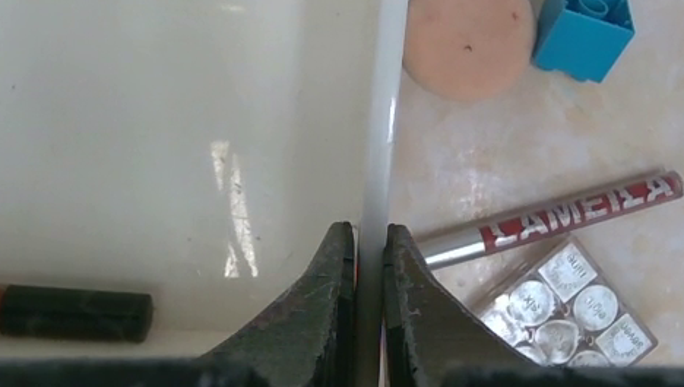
The point at (189, 247) appears at a camera distance of 206 mm.
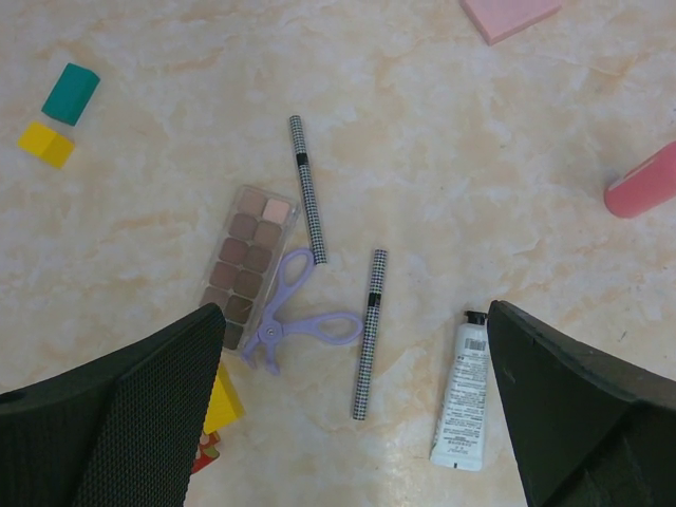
The point at (141, 151) appears at a camera distance of 397 mm.
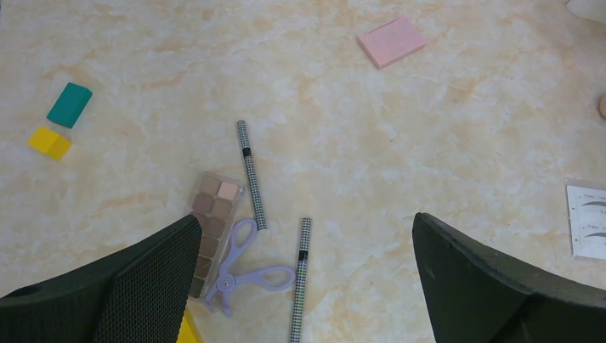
The point at (605, 256) appears at a camera distance of 396 mm.
